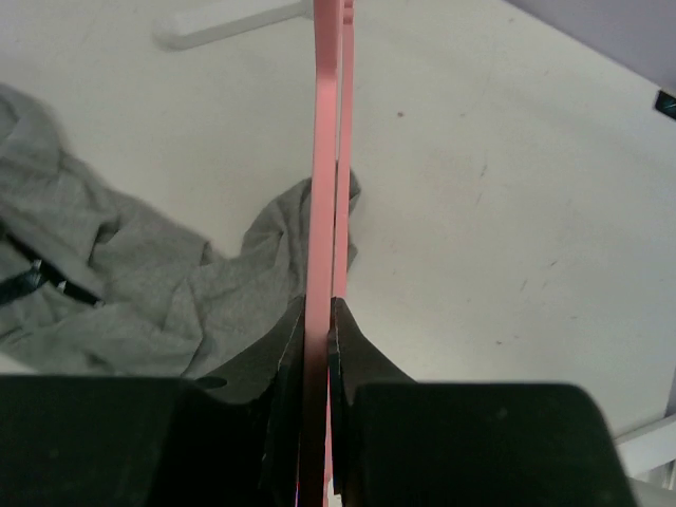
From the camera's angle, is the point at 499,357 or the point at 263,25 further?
the point at 263,25

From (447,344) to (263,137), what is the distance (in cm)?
28.6

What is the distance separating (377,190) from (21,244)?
0.331m

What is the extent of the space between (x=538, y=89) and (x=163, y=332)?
49.4 centimetres

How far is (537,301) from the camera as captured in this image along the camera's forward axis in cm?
43.8

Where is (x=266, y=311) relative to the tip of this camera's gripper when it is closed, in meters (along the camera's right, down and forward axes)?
(-0.057, 0.029, 0.215)

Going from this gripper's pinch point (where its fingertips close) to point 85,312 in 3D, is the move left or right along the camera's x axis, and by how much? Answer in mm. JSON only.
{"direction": "left", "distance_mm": 205}

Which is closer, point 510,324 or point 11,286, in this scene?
point 11,286

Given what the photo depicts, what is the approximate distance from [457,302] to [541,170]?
0.621 feet

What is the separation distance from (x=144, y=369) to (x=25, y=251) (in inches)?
5.68

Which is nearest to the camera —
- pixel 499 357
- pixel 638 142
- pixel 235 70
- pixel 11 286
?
pixel 11 286

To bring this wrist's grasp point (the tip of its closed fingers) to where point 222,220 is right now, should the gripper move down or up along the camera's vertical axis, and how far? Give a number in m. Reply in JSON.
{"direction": "up", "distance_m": 0.056}

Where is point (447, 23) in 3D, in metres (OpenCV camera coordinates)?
(0.133, -0.287, 0.498)

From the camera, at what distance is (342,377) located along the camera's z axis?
77mm

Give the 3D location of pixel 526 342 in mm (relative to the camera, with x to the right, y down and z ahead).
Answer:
(195, 86, 427)

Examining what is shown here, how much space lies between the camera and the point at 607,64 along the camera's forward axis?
1.699 feet

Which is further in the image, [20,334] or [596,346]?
[596,346]

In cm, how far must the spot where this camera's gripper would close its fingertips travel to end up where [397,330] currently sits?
27.6

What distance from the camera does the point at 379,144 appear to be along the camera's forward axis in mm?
452

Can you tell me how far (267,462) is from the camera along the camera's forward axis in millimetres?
67

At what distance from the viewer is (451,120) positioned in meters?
0.471

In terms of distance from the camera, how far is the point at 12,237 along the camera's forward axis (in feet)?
1.147

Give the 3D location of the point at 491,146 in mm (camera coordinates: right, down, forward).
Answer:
(175, -130, 471)

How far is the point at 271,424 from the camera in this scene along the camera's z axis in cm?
7.1

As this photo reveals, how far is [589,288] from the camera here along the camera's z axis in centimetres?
44.9

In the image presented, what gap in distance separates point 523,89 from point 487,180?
13.2 cm

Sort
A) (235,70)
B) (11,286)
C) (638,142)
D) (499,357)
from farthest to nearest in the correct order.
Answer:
(638,142), (235,70), (499,357), (11,286)
